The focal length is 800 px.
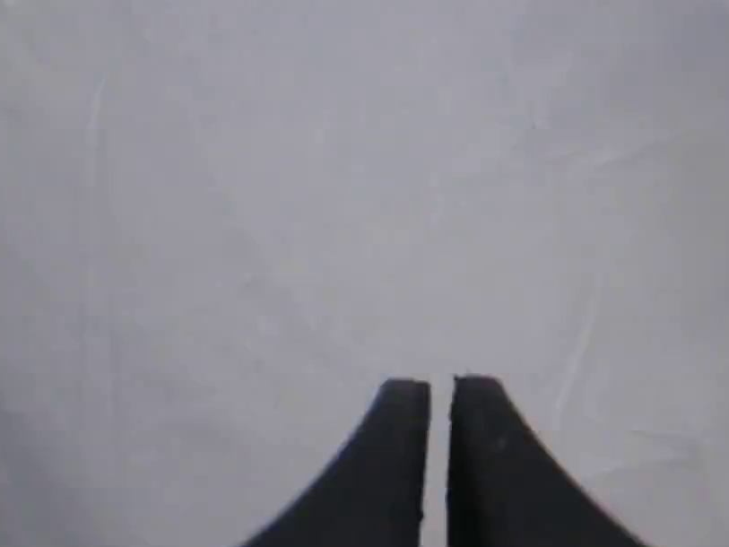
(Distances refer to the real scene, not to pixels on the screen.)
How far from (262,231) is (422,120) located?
0.399 feet

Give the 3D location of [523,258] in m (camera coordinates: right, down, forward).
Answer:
(0.098, -0.009, 0.491)

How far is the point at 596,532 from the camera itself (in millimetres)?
74

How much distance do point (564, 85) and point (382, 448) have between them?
446mm

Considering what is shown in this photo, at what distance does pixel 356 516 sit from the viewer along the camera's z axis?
77 millimetres

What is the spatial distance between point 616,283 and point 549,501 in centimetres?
43.0

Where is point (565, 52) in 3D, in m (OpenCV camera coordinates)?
(0.127, -0.140, 0.498)

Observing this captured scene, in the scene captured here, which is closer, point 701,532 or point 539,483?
point 539,483

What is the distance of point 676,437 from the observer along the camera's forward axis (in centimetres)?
48.5

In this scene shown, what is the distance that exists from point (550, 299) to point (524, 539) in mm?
429

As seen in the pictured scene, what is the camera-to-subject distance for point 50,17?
1.657 feet

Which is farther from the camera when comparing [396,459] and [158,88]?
[158,88]

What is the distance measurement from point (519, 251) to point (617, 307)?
7.0cm

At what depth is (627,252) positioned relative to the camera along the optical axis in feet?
1.605

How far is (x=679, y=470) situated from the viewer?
1.587 feet

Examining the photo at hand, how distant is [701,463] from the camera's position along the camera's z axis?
484 millimetres

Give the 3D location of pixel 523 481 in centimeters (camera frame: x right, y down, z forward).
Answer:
(1.7, 2.2, 8.5)

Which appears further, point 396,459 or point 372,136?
point 372,136

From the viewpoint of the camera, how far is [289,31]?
1.621 feet

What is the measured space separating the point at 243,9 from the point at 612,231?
0.265m

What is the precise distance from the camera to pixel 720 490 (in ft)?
1.587
